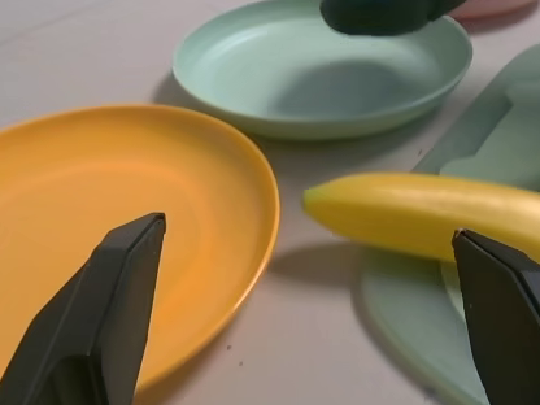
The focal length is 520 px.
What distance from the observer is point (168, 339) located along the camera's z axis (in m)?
0.193

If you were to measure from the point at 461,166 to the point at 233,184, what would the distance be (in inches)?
4.57

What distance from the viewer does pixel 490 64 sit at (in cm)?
34.5

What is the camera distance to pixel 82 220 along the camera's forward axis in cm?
25.6

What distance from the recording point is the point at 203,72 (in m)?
0.348

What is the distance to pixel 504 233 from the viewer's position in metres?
0.183

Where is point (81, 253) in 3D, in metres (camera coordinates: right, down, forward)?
(-0.088, 0.024, 0.238)

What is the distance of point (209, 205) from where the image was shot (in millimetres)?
252

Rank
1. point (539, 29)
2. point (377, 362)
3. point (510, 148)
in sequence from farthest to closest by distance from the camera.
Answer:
point (539, 29)
point (510, 148)
point (377, 362)

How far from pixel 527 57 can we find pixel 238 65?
19.5cm

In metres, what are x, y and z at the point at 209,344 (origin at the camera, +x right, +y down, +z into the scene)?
(-0.023, 0.055, 0.197)

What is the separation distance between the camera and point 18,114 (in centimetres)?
35.8

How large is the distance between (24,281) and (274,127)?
0.476 ft

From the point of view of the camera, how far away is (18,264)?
9.23 inches

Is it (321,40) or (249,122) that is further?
(321,40)

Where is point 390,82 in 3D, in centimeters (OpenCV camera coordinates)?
(7.8, -7.8, 33.3)

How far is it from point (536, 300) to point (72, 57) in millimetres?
419

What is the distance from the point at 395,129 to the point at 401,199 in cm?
11.0

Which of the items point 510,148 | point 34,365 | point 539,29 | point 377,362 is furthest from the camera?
point 539,29

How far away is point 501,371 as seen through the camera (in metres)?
0.099

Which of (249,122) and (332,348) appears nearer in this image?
(332,348)

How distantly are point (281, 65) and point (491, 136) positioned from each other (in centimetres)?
15.1

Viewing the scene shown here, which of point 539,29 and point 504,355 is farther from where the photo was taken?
point 539,29
